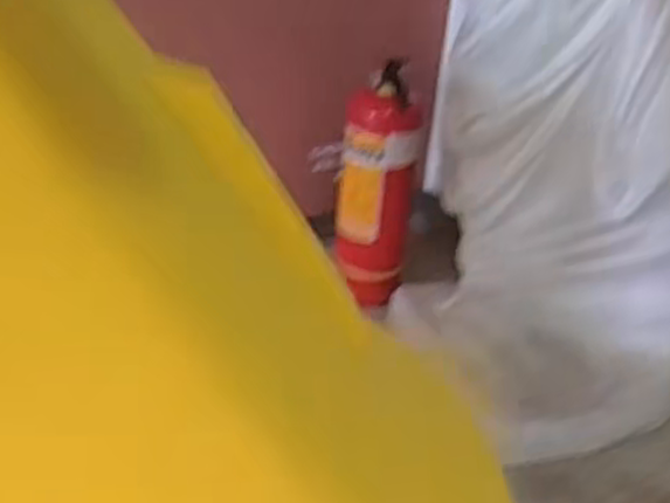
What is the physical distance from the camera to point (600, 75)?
1.150m

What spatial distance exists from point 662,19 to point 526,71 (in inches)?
7.13

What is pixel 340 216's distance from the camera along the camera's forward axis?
5.179ft

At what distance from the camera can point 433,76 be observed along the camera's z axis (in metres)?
1.663

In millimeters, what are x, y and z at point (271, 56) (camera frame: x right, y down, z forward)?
(-120, -371, 1758)

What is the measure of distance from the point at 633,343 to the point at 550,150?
11.76 inches

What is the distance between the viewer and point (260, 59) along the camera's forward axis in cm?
176.7

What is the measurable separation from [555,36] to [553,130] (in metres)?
0.128

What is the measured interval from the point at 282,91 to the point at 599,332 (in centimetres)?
80.0

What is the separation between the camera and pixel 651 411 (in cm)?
128.7

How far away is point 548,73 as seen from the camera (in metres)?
1.174

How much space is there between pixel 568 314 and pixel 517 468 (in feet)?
0.773

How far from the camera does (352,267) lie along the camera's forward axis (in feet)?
5.167

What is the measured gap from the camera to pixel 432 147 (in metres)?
1.798

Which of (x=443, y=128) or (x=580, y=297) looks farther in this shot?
(x=443, y=128)

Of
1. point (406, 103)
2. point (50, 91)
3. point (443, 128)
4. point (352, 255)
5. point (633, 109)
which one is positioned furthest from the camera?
point (443, 128)

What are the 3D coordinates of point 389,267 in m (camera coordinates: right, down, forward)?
(0.095, 0.027, 1.581)

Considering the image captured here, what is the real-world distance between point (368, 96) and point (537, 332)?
1.554ft

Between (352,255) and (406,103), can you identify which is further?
(352,255)

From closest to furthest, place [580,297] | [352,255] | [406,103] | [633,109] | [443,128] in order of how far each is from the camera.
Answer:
[633,109] < [580,297] < [406,103] < [352,255] < [443,128]

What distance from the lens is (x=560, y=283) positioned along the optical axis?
1285 mm

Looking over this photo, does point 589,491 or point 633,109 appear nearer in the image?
point 633,109

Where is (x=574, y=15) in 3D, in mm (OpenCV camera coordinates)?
(295, -290, 1123)
